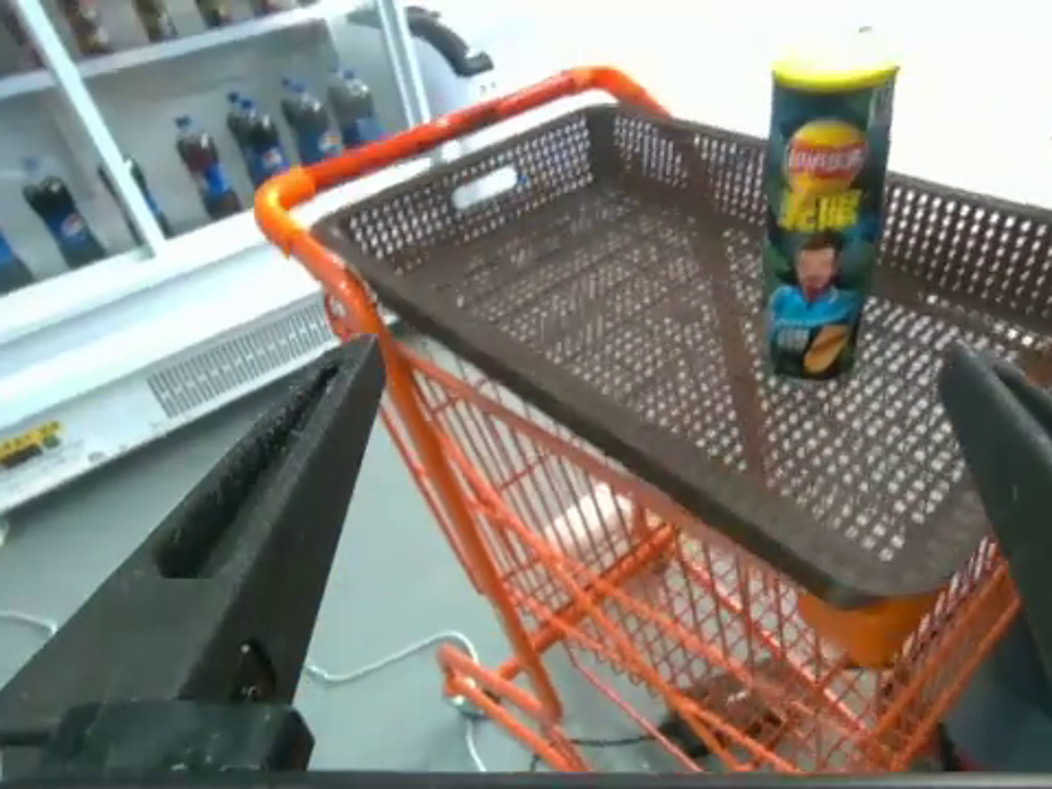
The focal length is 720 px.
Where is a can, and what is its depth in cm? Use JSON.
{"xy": [831, 101], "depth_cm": 38.3}
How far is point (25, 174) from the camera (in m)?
1.436
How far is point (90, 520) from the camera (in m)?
1.608
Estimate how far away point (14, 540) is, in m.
1.597
